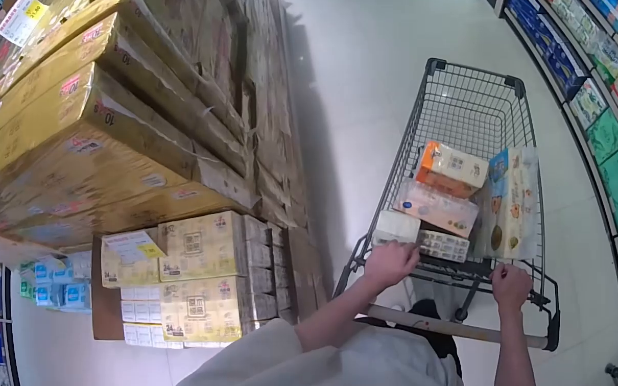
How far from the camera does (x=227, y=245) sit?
0.69 m

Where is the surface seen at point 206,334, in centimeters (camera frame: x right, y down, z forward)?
(-22.7, 31.2, 62.0)

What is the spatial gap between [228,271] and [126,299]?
38.9 centimetres

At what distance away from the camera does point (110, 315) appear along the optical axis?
0.72m

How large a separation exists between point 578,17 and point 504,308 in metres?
1.80

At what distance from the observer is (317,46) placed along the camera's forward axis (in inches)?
78.34

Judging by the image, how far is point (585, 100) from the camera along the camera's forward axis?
48.72 inches

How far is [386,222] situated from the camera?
2.402 ft

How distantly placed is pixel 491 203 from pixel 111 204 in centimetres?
98.2

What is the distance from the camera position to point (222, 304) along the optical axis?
2.108 feet

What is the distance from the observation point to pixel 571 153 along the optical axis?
1.36 meters

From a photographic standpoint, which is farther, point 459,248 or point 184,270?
point 459,248

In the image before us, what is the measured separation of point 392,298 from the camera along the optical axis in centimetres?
140.1

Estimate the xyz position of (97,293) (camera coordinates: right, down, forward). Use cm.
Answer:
(-61.0, 29.1, 72.1)

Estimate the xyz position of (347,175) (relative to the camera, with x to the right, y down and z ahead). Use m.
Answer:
(0.211, -0.099, 1.728)

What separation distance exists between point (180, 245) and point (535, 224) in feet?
2.99

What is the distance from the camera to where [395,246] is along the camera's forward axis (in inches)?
24.82

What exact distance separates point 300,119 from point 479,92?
107.8cm

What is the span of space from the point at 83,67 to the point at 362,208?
1504 millimetres
